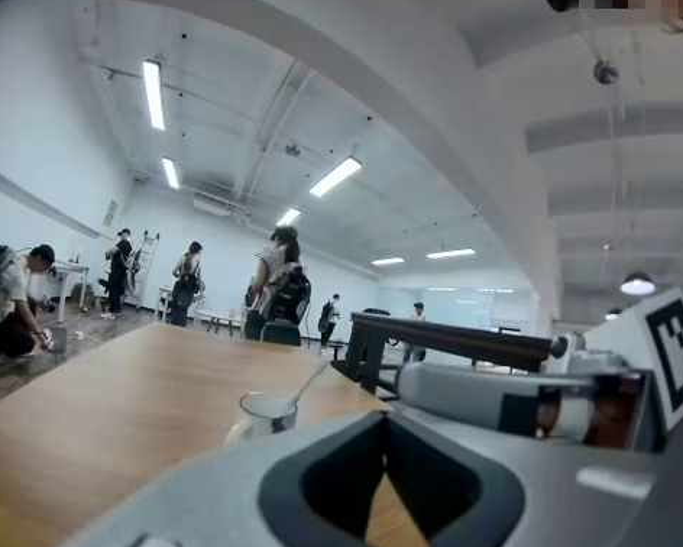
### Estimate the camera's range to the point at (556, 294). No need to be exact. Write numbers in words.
Twelve feet

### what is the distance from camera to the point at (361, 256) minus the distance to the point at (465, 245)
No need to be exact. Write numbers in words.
Three feet

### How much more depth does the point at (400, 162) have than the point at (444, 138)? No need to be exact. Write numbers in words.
Seven feet

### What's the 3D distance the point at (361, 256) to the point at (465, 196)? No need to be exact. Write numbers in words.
Fourteen feet

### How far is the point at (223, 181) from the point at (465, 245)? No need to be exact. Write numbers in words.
Eighteen feet

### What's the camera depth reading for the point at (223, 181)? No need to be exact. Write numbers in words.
Fifteen feet

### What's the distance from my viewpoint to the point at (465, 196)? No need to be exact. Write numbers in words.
Five feet

